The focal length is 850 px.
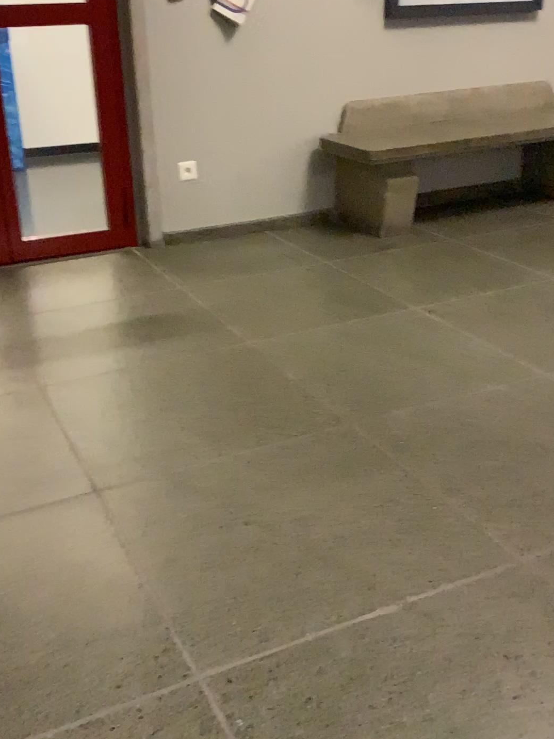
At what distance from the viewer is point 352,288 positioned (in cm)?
347

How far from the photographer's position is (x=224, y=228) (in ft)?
13.8

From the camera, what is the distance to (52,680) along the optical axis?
5.00 feet

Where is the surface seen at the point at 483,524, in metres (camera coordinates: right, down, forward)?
(0.46, 0.35, 1.93)

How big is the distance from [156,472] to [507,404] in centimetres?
104

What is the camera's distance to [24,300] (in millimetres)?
3403

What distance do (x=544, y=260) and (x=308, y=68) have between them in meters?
1.47

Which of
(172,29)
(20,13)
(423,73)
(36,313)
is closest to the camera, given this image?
(36,313)

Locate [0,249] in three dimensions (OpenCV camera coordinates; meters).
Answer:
(-1.24, -0.54, 3.75)

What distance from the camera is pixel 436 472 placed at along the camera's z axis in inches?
84.4

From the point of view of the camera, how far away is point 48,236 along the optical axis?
3906 millimetres

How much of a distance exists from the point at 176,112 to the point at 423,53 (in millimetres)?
1398

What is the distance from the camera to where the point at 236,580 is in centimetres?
177

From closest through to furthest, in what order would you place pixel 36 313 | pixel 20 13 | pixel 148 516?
pixel 148 516 < pixel 36 313 < pixel 20 13

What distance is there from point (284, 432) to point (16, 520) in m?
0.74

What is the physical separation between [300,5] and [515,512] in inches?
114

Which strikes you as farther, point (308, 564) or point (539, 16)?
point (539, 16)

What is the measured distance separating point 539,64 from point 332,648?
4.06 m

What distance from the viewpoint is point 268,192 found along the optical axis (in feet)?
13.9

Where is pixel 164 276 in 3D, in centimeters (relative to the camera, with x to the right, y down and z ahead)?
(-49, -40, 366)

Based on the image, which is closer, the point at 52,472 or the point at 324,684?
the point at 324,684

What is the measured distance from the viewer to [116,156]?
379 centimetres
